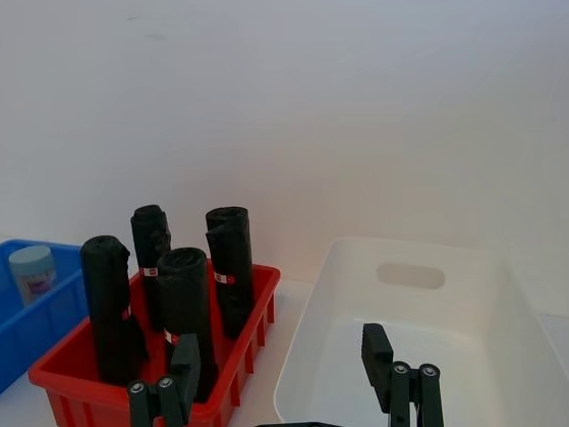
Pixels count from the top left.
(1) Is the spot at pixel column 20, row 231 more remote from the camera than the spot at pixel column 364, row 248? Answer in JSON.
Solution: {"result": true}
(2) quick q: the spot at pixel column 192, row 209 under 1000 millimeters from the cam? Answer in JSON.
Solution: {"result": true}
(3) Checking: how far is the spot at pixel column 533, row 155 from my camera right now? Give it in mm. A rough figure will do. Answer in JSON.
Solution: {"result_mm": 467}
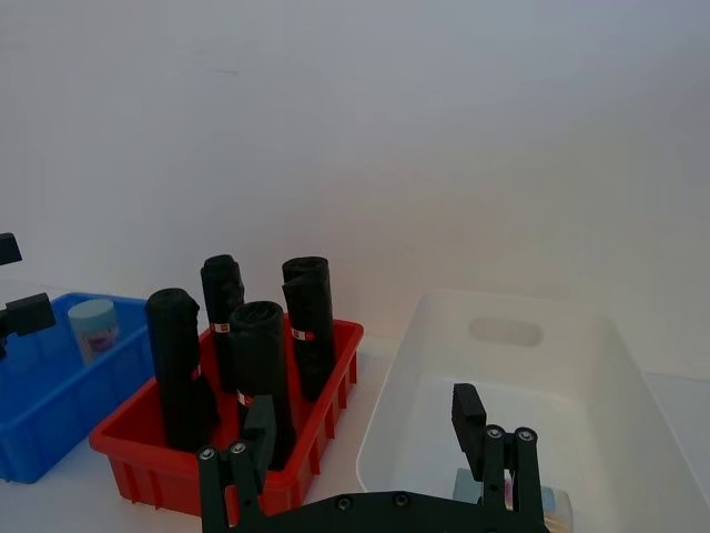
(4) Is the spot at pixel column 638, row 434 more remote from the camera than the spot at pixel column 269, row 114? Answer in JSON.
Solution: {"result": false}
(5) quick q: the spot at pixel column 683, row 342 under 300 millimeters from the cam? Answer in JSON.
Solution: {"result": false}
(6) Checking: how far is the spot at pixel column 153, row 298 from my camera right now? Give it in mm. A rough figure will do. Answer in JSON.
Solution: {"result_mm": 367}
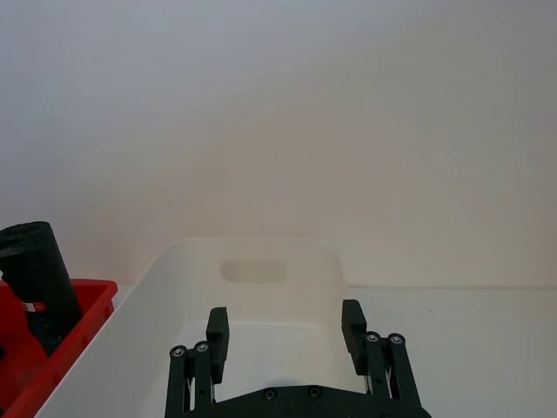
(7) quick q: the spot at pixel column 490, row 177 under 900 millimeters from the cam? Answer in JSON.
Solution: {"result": true}
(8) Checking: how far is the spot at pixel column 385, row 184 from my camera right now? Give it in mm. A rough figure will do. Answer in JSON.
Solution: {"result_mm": 424}
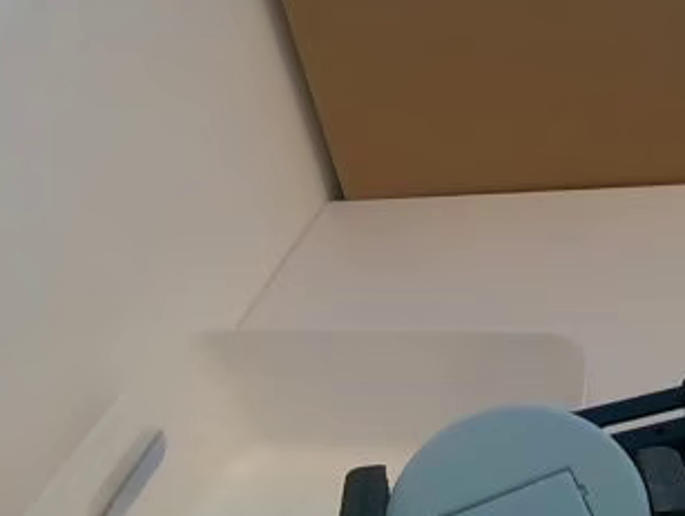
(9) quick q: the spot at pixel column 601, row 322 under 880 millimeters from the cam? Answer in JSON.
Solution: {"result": true}
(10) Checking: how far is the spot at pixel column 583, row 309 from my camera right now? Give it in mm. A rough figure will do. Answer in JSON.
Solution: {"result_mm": 704}
